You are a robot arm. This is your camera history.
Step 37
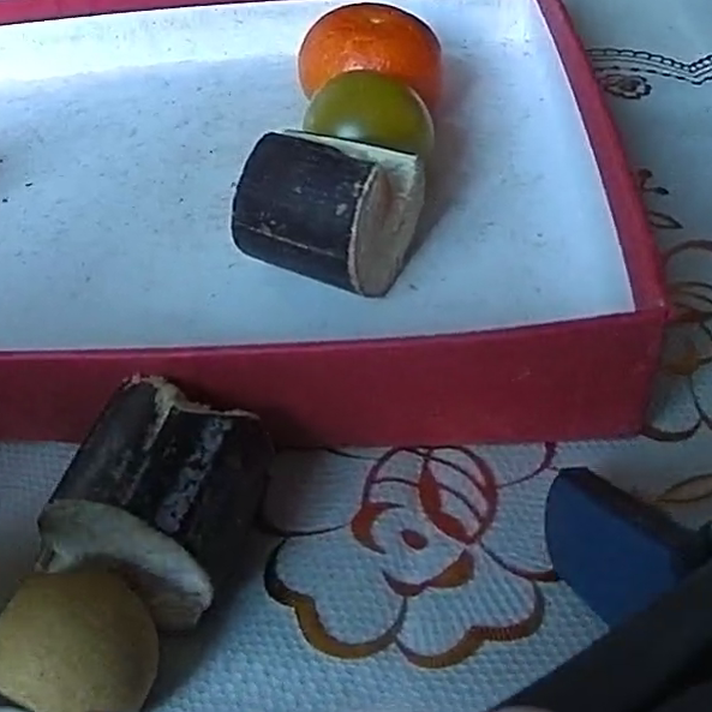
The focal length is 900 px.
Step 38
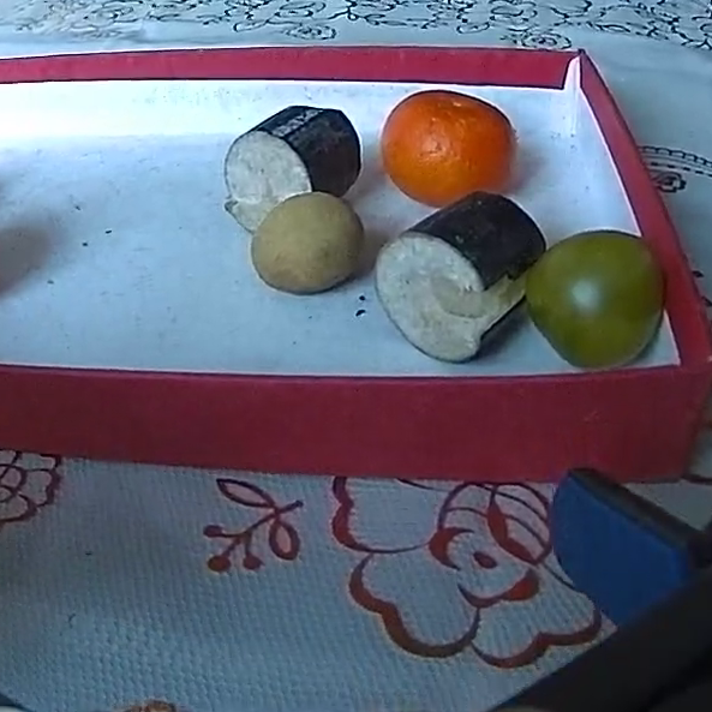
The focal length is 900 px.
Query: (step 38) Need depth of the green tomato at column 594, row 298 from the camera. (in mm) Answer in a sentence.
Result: The depth is 204 mm.
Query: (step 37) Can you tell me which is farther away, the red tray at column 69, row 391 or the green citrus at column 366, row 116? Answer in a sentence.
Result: The more distant is the green citrus.
